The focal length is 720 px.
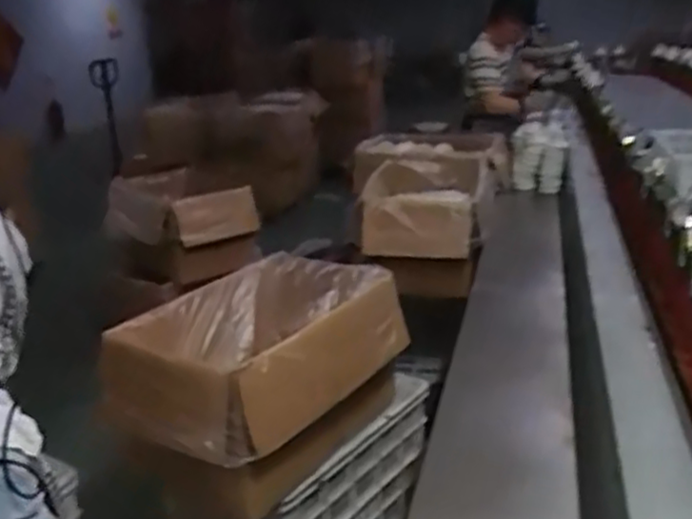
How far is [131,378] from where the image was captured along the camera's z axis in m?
1.496

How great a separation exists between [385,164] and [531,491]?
1380 mm

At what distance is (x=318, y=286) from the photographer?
1904mm

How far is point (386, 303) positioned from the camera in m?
1.836

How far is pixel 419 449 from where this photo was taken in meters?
2.118

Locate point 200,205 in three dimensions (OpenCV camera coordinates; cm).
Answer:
(-56.2, -20.9, 277.7)

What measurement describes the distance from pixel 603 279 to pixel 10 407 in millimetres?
1175

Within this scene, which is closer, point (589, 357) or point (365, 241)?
point (589, 357)

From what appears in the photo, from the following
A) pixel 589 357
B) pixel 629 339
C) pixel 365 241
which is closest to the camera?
pixel 589 357

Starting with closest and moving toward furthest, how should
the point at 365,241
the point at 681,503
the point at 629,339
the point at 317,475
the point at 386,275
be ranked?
the point at 681,503, the point at 629,339, the point at 317,475, the point at 386,275, the point at 365,241

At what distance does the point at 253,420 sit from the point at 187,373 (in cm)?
16.6

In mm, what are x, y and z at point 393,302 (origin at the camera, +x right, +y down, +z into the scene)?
(123, 111, 1864)

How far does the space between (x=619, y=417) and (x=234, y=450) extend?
2.354 feet

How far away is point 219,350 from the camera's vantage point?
6.087 ft

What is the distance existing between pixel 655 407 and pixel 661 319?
8.93 inches

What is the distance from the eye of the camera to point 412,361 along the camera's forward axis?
9.330 feet

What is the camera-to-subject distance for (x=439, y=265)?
2463mm

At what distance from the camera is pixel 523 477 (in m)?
2.168

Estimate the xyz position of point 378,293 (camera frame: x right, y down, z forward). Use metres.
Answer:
(0.082, 0.088, 1.835)

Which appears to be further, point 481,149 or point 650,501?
point 481,149

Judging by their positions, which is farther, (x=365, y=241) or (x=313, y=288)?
(x=365, y=241)

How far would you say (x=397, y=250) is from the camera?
2456mm

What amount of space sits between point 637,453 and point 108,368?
1.091m
